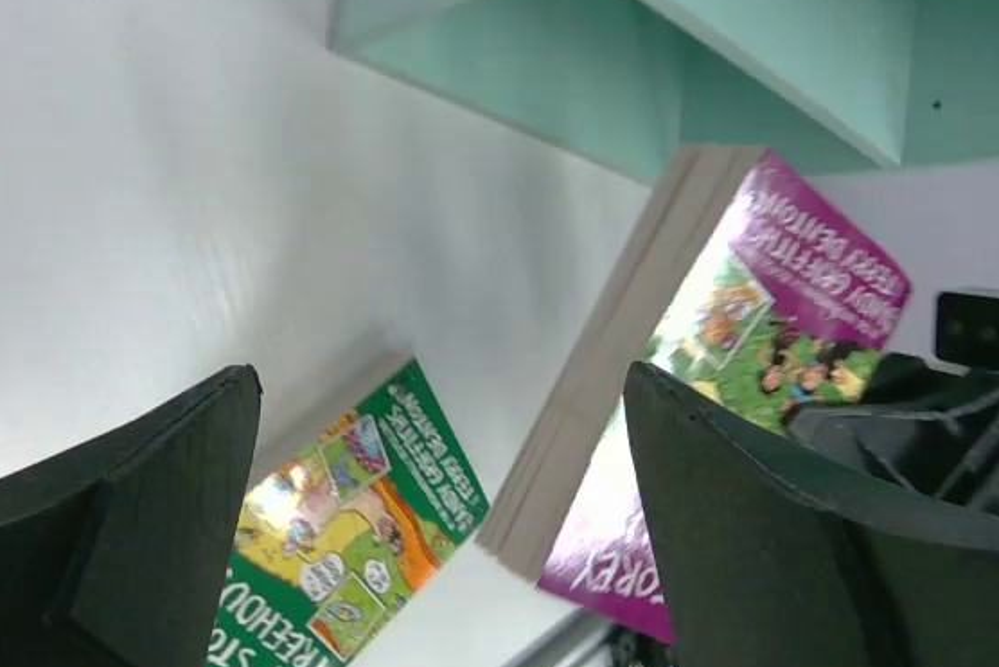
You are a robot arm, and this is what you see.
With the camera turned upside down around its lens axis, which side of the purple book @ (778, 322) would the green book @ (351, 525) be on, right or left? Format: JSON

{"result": "right"}

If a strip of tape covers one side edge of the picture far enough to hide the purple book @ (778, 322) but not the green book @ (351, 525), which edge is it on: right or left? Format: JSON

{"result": "right"}

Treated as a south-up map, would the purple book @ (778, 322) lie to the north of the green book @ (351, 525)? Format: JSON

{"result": "no"}

